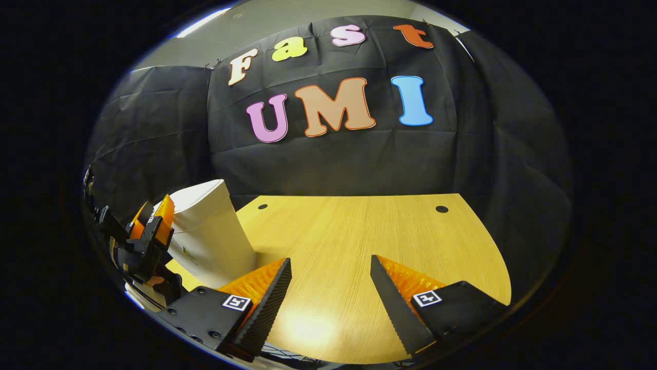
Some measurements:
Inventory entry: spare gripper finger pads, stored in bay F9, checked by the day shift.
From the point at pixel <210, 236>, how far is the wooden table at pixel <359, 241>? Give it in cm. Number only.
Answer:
37.9
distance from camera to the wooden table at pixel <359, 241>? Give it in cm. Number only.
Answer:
46.0
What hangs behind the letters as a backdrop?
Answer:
Dark black fabric
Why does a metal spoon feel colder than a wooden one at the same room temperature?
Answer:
Metal conducts heat away from your hand faster than wood does.
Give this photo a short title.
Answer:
Gripper facing colourful letters
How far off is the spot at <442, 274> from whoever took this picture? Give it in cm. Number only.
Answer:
28.0
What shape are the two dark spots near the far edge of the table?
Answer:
They are round.
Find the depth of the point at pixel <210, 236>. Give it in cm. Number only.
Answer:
26.5
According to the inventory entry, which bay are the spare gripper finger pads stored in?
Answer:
Bay F9
